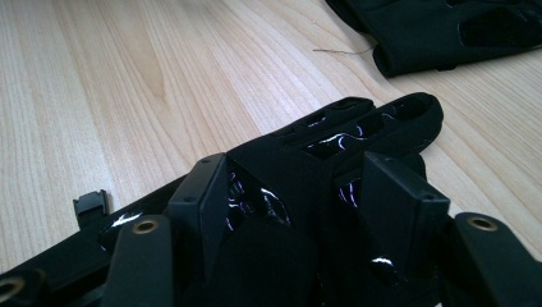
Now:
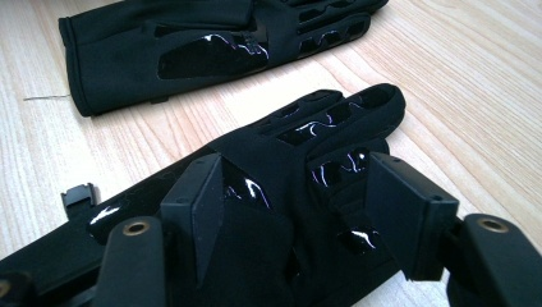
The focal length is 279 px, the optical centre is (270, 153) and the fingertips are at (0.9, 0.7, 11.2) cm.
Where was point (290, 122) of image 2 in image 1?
[317, 132]
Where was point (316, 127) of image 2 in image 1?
[345, 139]
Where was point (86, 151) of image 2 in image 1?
[100, 155]
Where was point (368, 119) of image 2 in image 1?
[403, 132]
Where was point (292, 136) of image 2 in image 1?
[318, 148]
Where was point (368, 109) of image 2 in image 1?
[403, 121]
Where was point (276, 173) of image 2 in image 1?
[300, 189]
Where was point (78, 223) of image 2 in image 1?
[90, 233]
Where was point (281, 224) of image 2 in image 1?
[305, 245]
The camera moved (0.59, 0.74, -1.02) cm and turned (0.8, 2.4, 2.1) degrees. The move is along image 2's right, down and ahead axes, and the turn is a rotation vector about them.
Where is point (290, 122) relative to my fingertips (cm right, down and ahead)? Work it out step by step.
In image 1: (317, 132)
Lens distortion: small
With the camera's turn undone = (317, 132) rotated by (-0.8, -2.4, -2.1) degrees = (304, 135)
Shift in x = 304 − 290 = 14 px
Pixels from centre = 304 − 270 = 34 px
Depth = (focal length × move right − pixels from centre × move ahead) ÷ shift = (279 × 0.59 − 34 × (-1.02)) ÷ 14 = (164.61 − (-34.68)) ÷ 14 = 199.29 ÷ 14 = 14.2 cm
Right of the camera = (x − centre x) × depth ÷ focal length = (290 − 270) × 14.2 ÷ 279 = 1.0 cm
Down from the camera = (y − centre y) × depth ÷ focal length = (122 − 153) × 14.2 ÷ 279 = -1.6 cm
From the fingertips = (right, down, depth) − fingertips = (1.0, -1.6, 14.2) − (0.9, 0.7, 11.2) = (0.1, -2.3, 3.0) cm
Would the fingertips close on that exact spot? no
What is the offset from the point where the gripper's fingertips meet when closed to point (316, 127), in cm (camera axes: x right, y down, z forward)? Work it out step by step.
In image 1: (345, 139)
Lens distortion: small
With the camera's turn undone = (345, 139) rotated by (-0.8, -2.4, -2.1) degrees = (332, 141)
Shift in x = 332 − 316 = 16 px
Pixels from centre = 332 − 270 = 62 px
Depth = (focal length × move right − pixels from centre × move ahead) ÷ shift = (279 × 0.59 − 62 × (-1.02)) ÷ 16 = (164.61 − (-63.24)) ÷ 16 = 227.85 ÷ 16 = 14.2 cm
Right of the camera = (x − centre x) × depth ÷ focal length = (316 − 270) × 14.2 ÷ 279 = 2.3 cm
Down from the camera = (y − centre y) × depth ÷ focal length = (127 − 153) × 14.2 ÷ 279 = -1.3 cm
From the fingertips = (right, down, depth) − fingertips = (2.3, -1.3, 14.2) − (0.9, 0.7, 11.2) = (1.4, -2.0, 3.0) cm
Would the fingertips close on that exact spot? no
